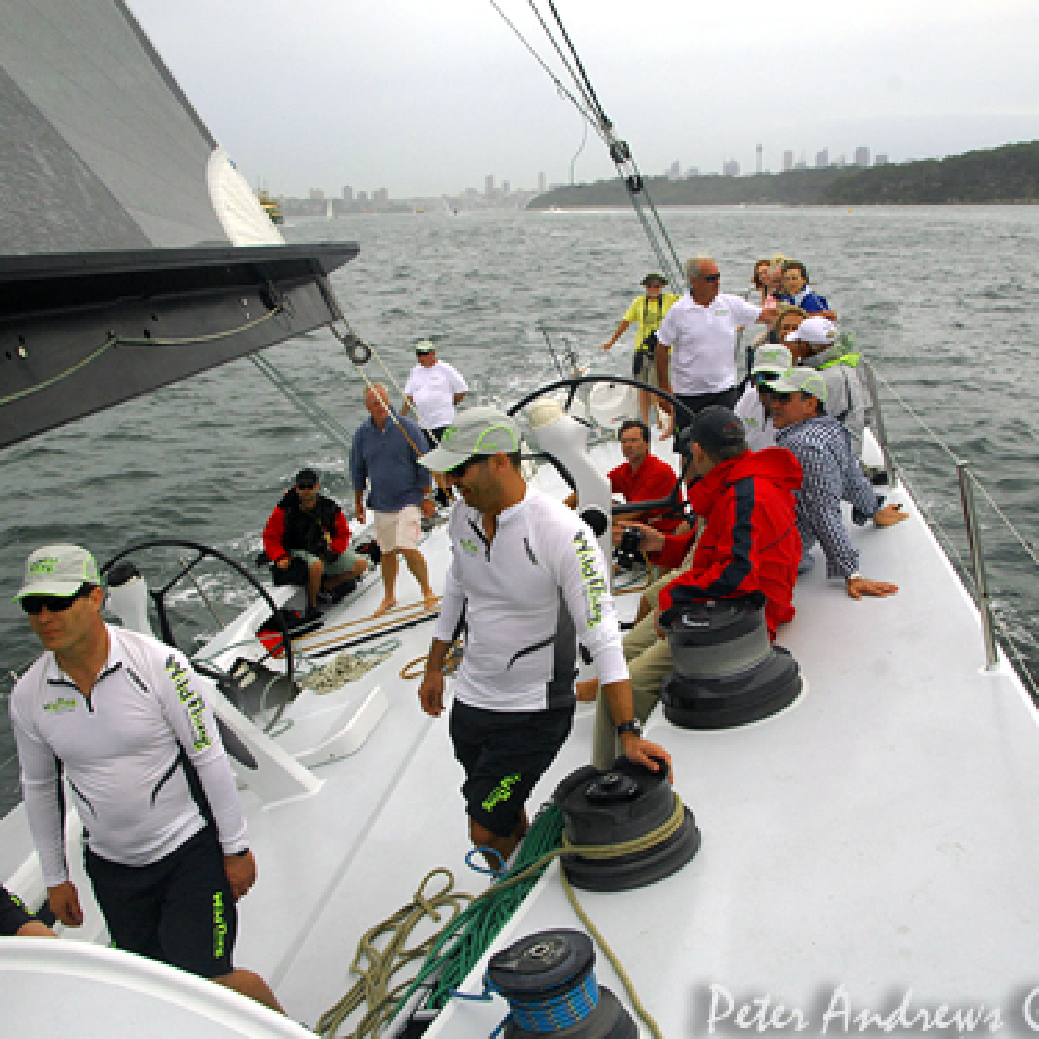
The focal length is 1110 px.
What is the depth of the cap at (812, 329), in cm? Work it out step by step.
Edge pixels: (788, 335), (833, 342)
Real size ≈ 22.8 cm
Size in the image = √((833 - 788)² + (342 - 335)²) = 46 px
Depth = focal length × real size / size in the image = 1110 × 22.8 / 46 = 550.2 cm
